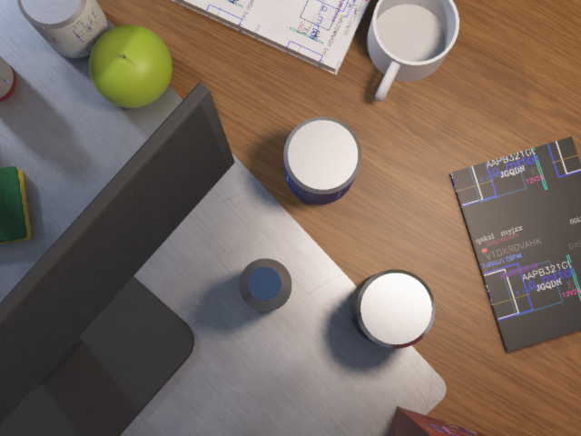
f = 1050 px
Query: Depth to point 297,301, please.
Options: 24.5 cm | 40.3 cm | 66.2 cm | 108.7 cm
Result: 108.7 cm
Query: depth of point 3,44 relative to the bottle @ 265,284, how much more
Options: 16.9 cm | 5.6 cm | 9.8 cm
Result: 16.9 cm
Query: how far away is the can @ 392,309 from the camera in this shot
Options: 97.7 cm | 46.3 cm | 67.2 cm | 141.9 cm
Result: 97.7 cm
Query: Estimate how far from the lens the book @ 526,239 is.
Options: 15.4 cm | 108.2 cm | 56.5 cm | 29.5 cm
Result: 108.2 cm
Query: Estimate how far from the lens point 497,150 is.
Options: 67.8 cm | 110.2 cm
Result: 110.2 cm
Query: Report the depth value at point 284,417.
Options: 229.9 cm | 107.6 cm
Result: 107.6 cm
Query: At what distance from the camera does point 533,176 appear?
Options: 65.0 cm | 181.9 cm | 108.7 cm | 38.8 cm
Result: 108.7 cm
